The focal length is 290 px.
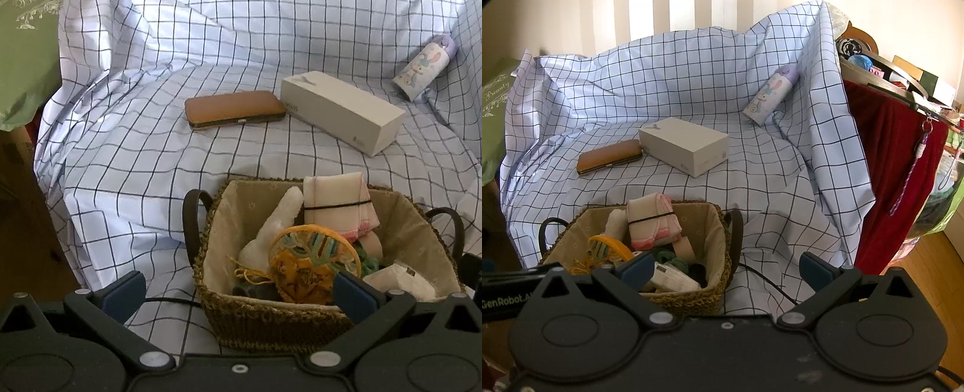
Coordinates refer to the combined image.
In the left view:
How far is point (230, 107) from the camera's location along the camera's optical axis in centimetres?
42.2

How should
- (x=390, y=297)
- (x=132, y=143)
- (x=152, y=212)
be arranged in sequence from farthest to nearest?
(x=132, y=143)
(x=152, y=212)
(x=390, y=297)

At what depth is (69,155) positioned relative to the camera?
0.39 m

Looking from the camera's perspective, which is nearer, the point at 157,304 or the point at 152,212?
the point at 157,304

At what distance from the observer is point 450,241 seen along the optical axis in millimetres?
315

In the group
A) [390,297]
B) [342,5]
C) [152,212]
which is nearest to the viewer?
[390,297]

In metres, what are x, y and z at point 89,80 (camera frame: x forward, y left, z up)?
(0.411, 0.253, 0.195)

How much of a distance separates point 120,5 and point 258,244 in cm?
57.1

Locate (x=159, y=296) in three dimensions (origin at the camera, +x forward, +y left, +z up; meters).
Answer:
(0.274, 0.083, -0.102)

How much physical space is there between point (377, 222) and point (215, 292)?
190 millimetres

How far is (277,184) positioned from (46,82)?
0.36 meters

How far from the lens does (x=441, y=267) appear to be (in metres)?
0.22

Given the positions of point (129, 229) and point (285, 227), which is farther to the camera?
point (129, 229)

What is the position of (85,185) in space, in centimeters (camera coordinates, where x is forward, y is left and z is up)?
(34.2, 20.4, 1.5)

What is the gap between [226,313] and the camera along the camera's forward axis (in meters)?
0.19

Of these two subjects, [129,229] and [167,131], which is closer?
[129,229]

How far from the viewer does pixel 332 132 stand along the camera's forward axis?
1.310 ft

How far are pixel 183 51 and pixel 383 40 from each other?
446 millimetres

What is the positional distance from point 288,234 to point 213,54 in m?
0.51

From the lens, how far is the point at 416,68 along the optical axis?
0.47 meters

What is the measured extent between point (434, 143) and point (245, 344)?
0.43 meters

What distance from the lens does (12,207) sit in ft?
3.65

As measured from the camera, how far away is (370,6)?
1.582 feet
